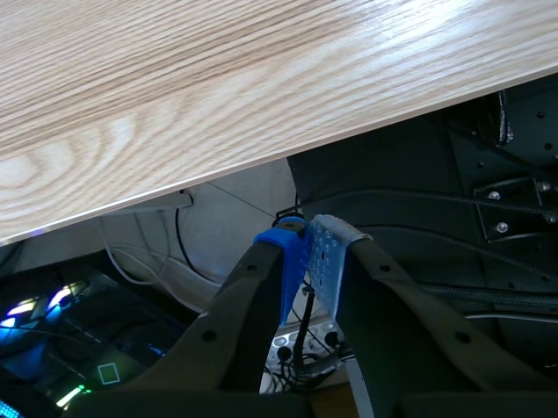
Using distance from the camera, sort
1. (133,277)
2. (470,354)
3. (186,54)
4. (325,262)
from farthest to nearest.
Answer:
(133,277), (186,54), (325,262), (470,354)

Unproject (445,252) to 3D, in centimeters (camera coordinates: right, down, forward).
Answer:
(16.5, 4.3, 33.9)

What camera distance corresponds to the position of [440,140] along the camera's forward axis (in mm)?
329

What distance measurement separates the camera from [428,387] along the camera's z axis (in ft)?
0.22

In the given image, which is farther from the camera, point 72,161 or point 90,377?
point 90,377

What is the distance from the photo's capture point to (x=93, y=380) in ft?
2.45

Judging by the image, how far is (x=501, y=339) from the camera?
1.084 feet

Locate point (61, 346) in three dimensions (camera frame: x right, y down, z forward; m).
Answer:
(-0.481, 0.305, 0.754)

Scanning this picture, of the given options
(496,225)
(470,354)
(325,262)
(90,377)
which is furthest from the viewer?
(90,377)

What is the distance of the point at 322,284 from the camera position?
120 millimetres

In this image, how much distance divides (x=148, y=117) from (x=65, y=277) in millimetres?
819

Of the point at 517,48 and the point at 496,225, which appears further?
the point at 496,225

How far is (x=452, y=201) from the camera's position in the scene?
13.05 inches

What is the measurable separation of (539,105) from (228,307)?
0.35 m

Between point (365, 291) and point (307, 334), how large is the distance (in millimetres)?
779

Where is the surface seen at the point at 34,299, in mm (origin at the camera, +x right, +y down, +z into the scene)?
(-562, 208, 785)

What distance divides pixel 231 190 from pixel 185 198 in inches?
4.34

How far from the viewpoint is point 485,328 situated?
1.094 ft

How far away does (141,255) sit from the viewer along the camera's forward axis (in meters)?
0.88

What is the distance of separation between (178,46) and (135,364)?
771mm

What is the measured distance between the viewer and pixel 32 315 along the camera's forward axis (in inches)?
30.58

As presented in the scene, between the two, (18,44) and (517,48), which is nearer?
(517,48)

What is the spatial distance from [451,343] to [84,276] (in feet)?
2.92
